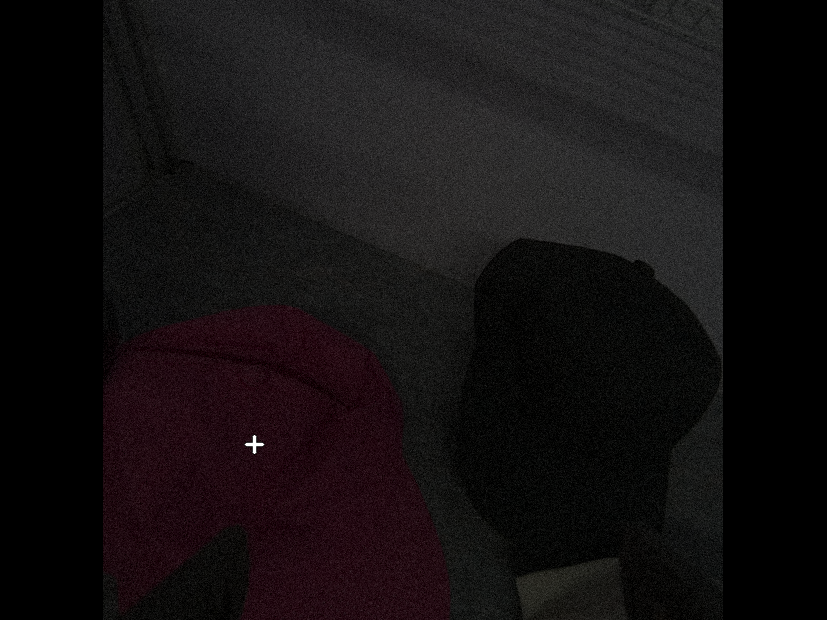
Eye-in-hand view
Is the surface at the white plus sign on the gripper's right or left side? Left
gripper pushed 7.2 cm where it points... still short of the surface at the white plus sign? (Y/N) Y
